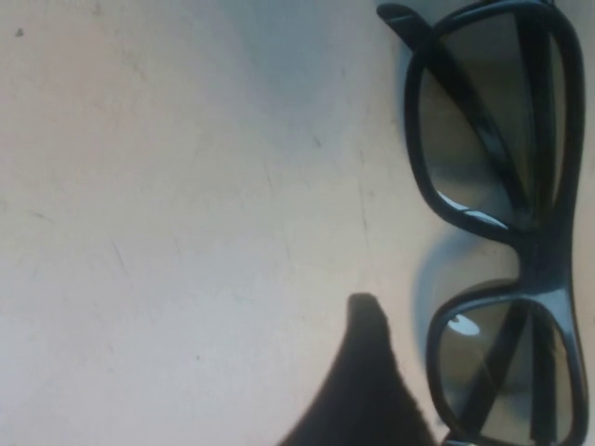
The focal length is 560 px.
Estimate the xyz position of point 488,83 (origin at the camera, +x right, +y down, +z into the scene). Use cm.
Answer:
(5.8, -4.5, 17.0)

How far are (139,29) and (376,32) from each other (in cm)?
7.0

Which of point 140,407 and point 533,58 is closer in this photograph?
point 533,58

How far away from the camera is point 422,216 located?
18.6 cm

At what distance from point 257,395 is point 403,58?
5.02 inches

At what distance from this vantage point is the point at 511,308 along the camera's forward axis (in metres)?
0.186

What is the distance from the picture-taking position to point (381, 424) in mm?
212

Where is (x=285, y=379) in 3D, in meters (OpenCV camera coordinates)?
(-0.004, 0.053, 0.206)

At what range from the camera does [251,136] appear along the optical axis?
179 millimetres

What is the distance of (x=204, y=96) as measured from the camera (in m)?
0.175

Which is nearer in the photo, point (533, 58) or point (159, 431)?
point (533, 58)

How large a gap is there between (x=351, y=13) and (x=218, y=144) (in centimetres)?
5.6

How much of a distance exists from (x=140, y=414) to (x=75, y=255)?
2.56 inches

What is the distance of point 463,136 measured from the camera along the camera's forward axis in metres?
0.176

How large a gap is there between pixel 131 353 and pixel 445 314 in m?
0.111

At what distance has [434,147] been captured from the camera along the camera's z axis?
177 mm

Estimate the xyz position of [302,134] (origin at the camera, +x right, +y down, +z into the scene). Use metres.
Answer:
(0.002, -0.032, 0.179)

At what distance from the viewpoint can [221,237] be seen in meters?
0.190

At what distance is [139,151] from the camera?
7.12 inches

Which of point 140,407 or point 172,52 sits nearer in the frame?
point 172,52

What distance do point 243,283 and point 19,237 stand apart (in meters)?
0.076
